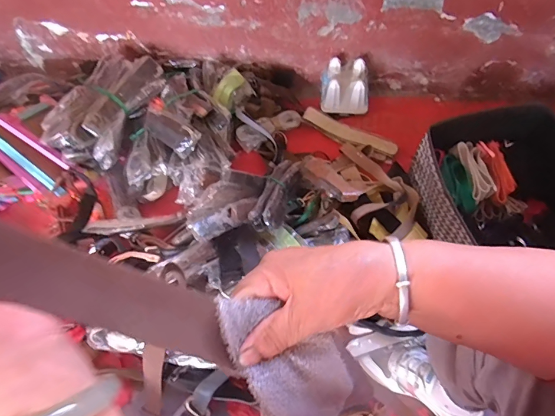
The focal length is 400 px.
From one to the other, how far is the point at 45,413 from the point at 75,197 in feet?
2.692

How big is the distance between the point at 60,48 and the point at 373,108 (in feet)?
2.813

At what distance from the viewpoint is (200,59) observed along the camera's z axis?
3.514ft

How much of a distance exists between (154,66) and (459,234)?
824 mm

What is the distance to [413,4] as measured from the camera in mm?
891

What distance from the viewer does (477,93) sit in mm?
1087

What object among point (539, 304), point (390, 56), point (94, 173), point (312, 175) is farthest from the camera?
point (390, 56)

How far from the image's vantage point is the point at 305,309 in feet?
0.791

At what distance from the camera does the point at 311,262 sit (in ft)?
0.835

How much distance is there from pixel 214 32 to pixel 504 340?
980mm

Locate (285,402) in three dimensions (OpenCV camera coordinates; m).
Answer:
(0.006, 0.124, 0.252)

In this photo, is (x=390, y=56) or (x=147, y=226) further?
(x=390, y=56)

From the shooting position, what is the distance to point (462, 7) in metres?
0.878

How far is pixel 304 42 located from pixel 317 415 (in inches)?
36.68

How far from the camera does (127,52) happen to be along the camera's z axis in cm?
109.4

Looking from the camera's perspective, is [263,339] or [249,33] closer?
[263,339]

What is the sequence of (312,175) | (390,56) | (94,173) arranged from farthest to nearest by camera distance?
(390,56) > (94,173) > (312,175)

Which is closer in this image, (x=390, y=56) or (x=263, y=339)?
(x=263, y=339)

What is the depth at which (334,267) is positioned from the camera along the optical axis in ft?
0.815

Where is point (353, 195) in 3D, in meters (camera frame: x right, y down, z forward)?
(0.129, -0.020, 0.660)

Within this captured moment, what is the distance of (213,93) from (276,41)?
21.5 centimetres

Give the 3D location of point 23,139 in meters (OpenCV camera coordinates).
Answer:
(-0.521, -0.142, 0.868)

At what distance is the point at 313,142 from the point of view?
3.417 feet
